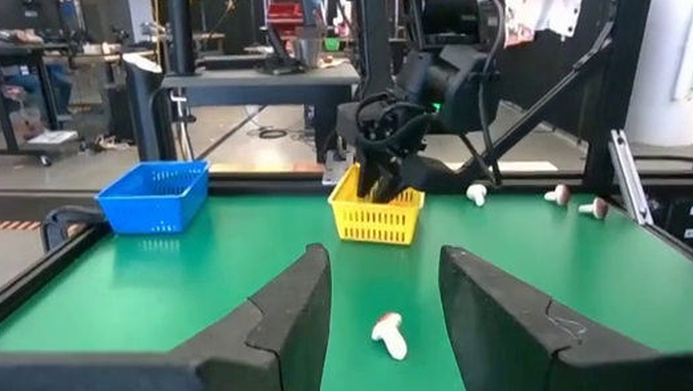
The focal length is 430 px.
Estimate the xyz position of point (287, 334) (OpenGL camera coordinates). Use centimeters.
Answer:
(-0.9, -2.0, -6.4)

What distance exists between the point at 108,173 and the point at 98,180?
16.2 cm

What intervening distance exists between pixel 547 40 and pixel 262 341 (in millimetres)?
4939

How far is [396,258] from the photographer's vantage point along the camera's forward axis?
1.663 feet

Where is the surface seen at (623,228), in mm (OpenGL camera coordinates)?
(373, -44, -575)

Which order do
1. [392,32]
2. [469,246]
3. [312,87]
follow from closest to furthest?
1. [469,246]
2. [392,32]
3. [312,87]

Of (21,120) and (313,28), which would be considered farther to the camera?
(21,120)

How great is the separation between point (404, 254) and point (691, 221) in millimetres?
524

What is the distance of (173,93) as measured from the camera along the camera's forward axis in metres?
1.025

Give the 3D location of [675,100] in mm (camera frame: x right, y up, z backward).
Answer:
(2575, 744, -3318)

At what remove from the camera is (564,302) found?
0.424 meters

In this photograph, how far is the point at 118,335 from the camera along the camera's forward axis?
38.2 cm

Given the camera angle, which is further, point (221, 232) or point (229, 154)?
point (229, 154)

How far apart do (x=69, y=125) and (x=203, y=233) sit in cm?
395.4

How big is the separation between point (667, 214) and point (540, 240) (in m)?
0.310

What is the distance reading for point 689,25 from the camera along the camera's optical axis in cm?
311.1

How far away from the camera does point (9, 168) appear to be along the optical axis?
132.74 inches

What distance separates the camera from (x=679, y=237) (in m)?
0.701

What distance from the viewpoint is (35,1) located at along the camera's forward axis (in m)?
3.407

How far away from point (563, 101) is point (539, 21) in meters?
4.328

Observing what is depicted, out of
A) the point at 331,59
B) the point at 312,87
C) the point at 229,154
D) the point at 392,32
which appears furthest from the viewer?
the point at 229,154

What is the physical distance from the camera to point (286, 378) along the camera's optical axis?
6.2cm
